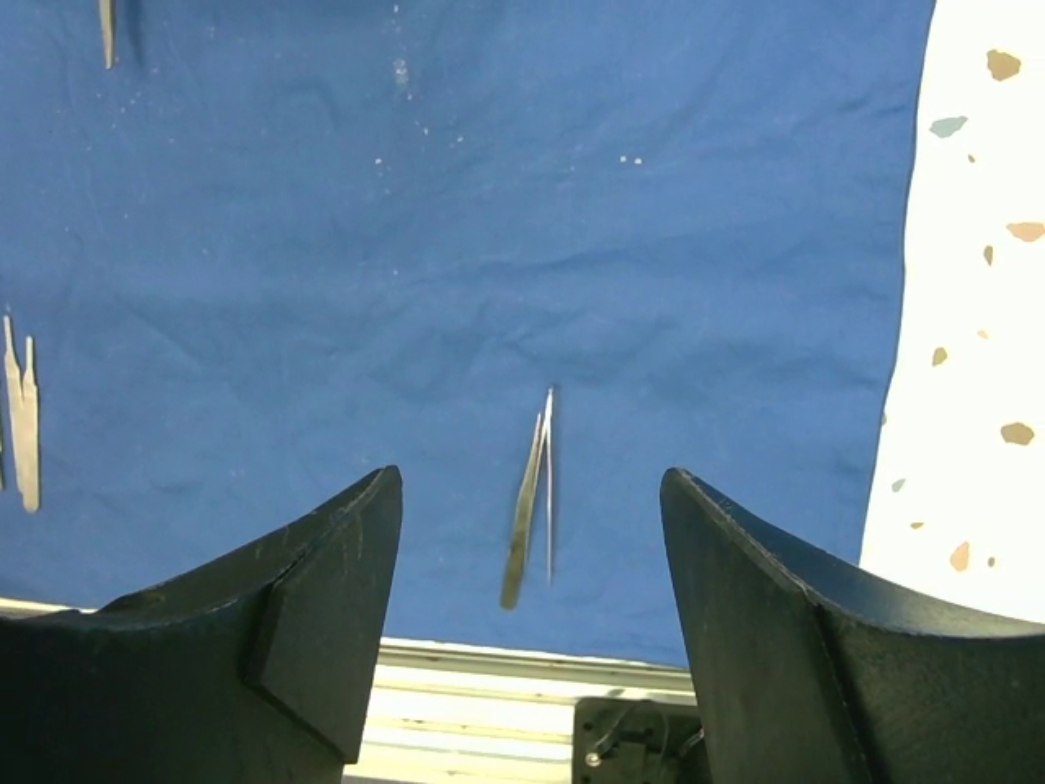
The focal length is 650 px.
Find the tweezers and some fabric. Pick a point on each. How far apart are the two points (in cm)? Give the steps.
Tweezers: at (542, 432), depth ≈ 39.4 cm
Fabric: at (314, 240), depth ≈ 38.9 cm
Gap in the image plane ≈ 18.1 cm
Depth gap = 39.4 − 38.9 = 0.5 cm
Distance = √(gap in the image plane² + depth gap²) = √(18.1² + 0.5²) = 18.1 cm
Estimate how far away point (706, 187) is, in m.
0.357
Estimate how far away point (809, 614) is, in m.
0.069
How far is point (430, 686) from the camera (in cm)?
44.1
